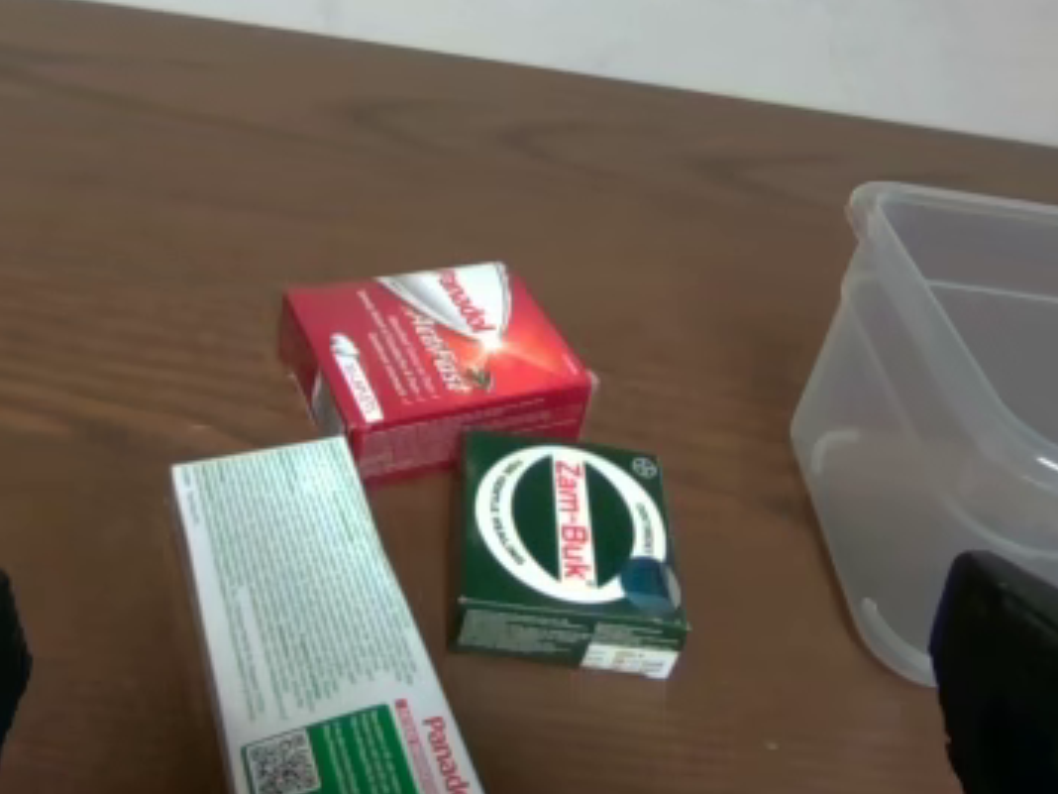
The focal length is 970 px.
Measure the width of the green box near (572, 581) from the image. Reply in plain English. The breadth of the green box near (572, 581) is about 0.060 m.
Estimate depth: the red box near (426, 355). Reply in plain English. In this image, the depth of the red box near (426, 355) is roughly 0.329 m.
